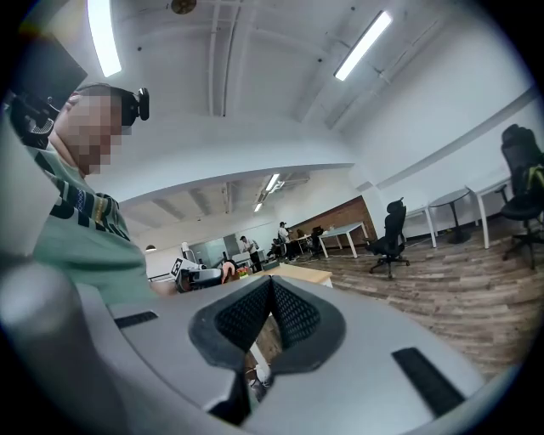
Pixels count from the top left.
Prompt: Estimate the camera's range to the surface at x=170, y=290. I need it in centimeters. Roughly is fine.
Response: Around 28 centimeters.

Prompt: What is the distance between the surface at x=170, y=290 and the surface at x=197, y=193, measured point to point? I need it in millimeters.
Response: Around 4947 millimeters.

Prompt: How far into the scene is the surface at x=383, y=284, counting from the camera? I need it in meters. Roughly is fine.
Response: Around 1.36 meters.

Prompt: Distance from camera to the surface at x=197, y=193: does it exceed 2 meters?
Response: Yes.

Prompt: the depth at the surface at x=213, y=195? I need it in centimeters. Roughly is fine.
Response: Around 501 centimeters.

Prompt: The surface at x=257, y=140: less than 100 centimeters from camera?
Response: No.

